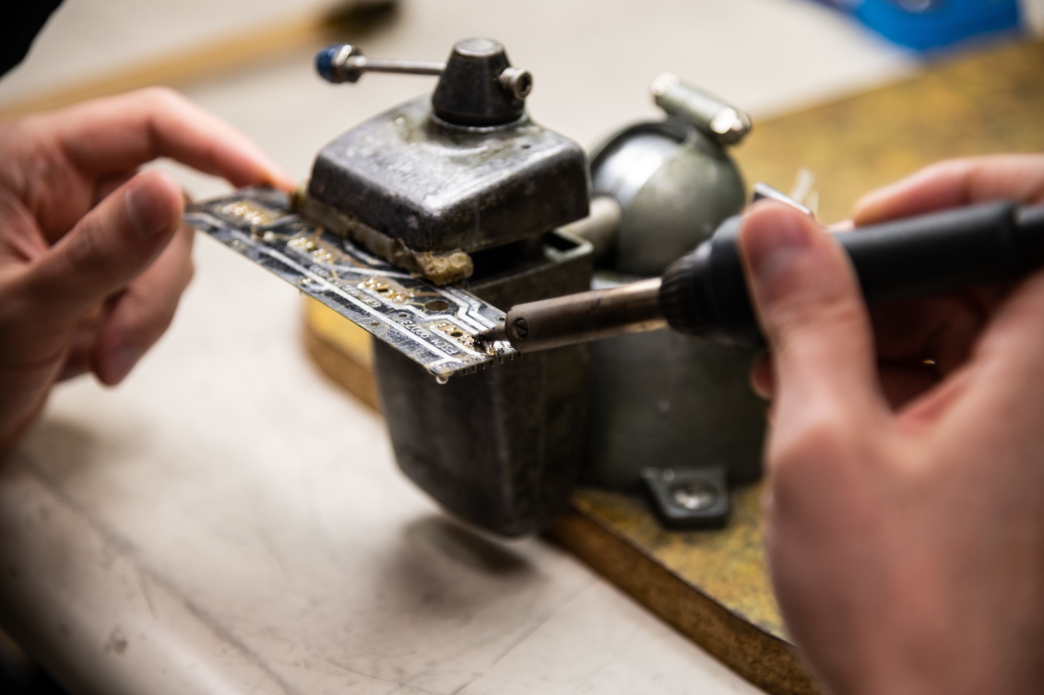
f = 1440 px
[request] Estimate how far from the lens pixel (413, 556) is.
(a) 95 cm (b) 25 cm (c) 48 cm
[reply] c
[request] What depth would a depth sensor at the camera report for the metal vise body?
(a) 41 cm (b) 81 cm (c) 159 cm
[reply] a
[request] The cylindrical metal knob near (700, 108) is how far from the camera?
(a) 29 cm (b) 135 cm (c) 48 cm (d) 80 cm
[reply] c
[request] If I'm looking through this camera, how far away is pixel (896, 570)?
(a) 11 cm (b) 7 cm (c) 19 cm (d) 32 cm
[reply] d
